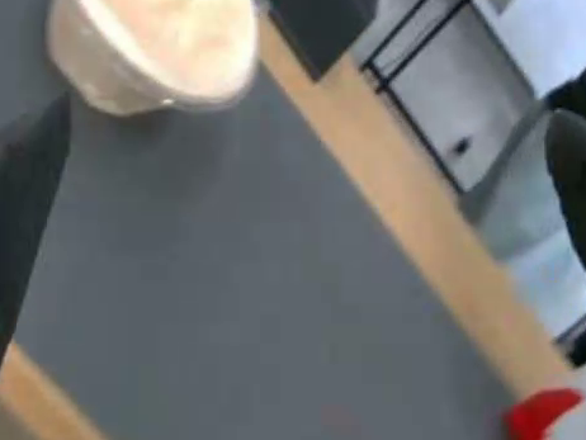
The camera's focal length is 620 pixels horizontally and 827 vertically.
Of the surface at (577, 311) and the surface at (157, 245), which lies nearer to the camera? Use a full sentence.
Out of the surface at (577, 311) and the surface at (157, 245), closest to the camera is the surface at (157, 245).

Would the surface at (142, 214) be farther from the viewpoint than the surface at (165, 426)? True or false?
True.

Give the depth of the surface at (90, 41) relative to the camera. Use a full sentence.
The photo places the surface at (90, 41) at a depth of 30.4 cm.

